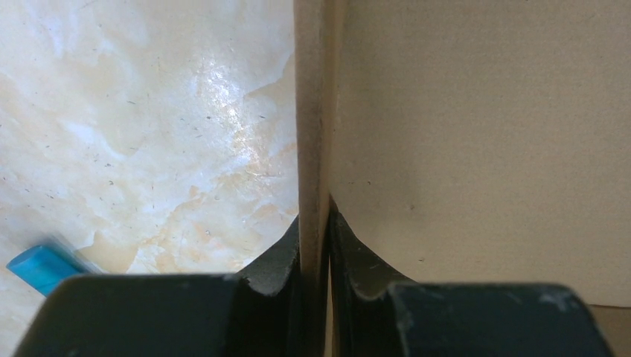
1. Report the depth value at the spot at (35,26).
approximately 12.2 cm
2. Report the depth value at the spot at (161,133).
approximately 14.1 cm
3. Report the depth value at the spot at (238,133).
approximately 13.8 cm
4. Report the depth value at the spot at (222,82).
approximately 12.7 cm
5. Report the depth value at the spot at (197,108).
approximately 13.4 cm
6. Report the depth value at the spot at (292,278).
approximately 7.8 cm
